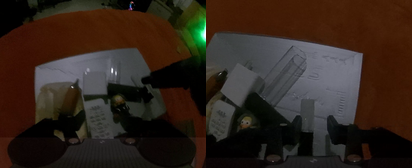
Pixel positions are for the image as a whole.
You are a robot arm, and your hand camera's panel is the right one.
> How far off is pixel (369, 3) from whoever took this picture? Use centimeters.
Around 32.3 cm.
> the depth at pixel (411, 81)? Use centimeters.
Around 24.2 cm.
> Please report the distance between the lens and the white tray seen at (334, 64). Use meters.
Around 0.245 m.
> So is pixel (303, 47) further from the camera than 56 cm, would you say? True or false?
False.
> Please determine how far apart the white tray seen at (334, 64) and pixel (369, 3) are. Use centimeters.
Around 25.3 cm.
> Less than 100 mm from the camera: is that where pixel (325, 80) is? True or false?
False.
